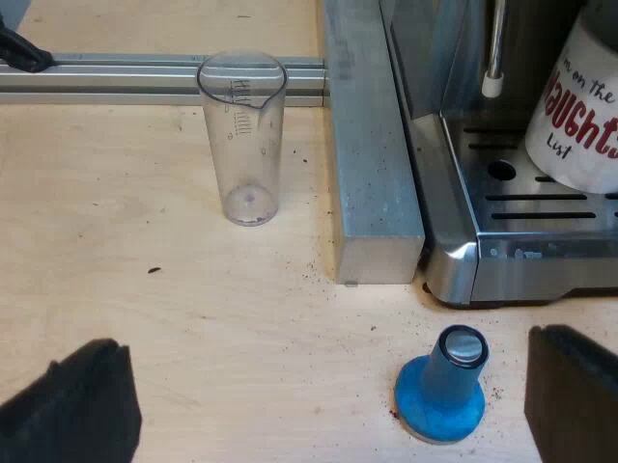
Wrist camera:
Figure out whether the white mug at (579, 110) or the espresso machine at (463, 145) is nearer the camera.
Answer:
the white mug
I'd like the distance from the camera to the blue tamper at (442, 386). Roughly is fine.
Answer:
294 mm
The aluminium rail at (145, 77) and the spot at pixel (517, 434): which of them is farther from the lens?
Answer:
the aluminium rail at (145, 77)
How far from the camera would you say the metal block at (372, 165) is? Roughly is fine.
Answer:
383 mm
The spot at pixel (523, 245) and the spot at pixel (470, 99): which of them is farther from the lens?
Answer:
the spot at pixel (470, 99)
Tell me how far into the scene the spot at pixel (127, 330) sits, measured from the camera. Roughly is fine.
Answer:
353 mm
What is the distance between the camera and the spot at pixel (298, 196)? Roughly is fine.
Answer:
428 mm
